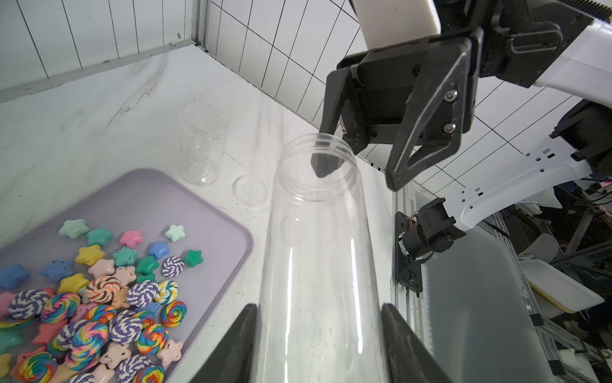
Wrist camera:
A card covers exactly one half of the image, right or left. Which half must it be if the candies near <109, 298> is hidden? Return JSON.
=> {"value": "left"}
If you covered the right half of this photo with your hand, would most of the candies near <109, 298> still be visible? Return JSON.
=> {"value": "yes"}
